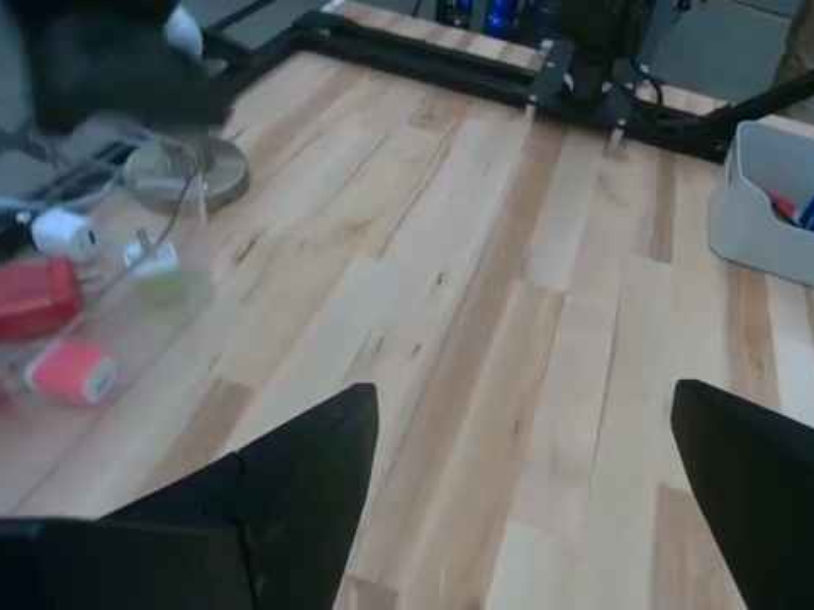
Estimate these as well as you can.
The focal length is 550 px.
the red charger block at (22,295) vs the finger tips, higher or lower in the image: higher
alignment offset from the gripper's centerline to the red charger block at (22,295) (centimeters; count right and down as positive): -31, 5
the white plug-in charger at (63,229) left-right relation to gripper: left
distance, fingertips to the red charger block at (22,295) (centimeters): 39
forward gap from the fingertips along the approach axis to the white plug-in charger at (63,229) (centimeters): 29
